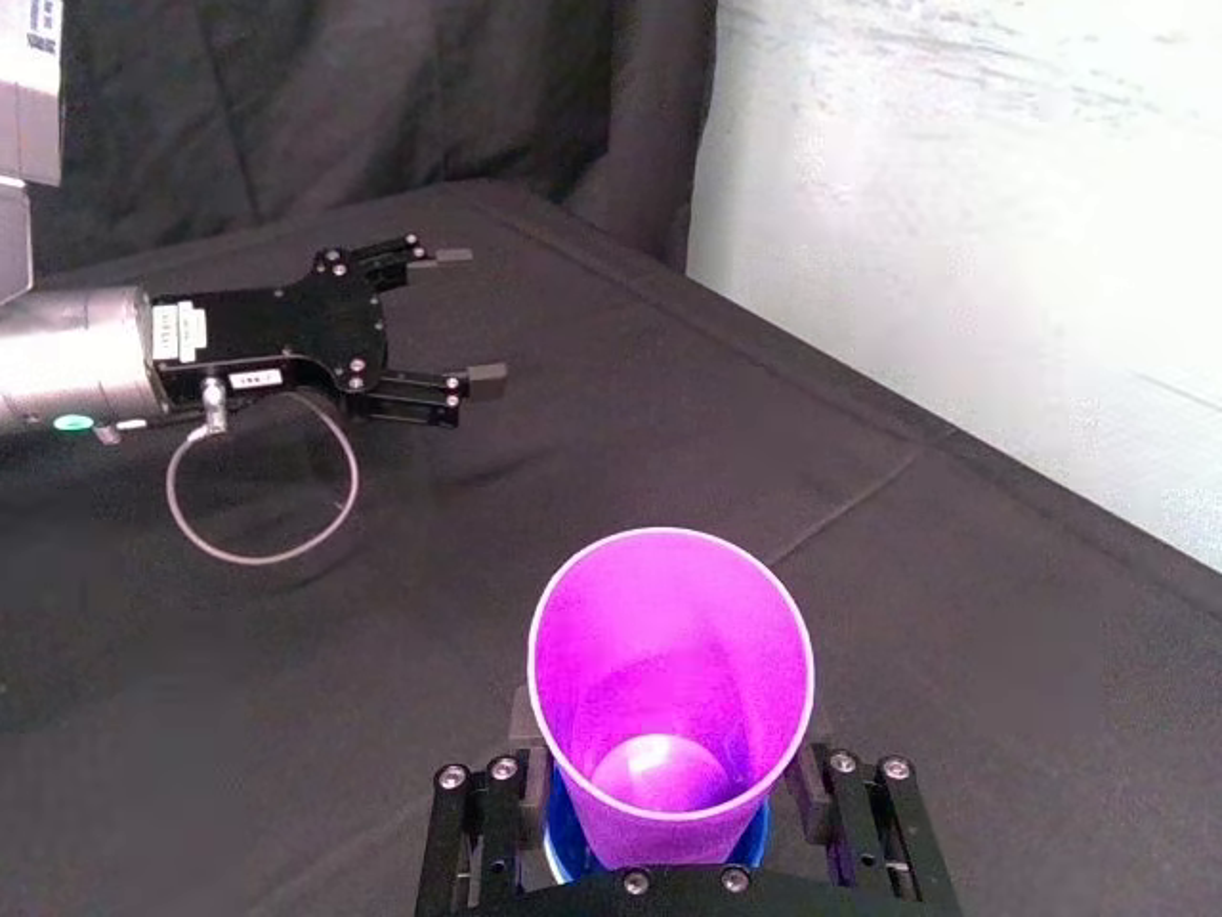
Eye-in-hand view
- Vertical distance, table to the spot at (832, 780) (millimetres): 170
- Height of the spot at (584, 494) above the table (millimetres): 0
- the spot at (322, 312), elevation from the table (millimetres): 129
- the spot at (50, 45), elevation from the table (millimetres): 253
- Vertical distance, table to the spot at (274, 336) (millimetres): 127
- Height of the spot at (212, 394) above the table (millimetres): 114
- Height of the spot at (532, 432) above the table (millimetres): 0
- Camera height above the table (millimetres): 305
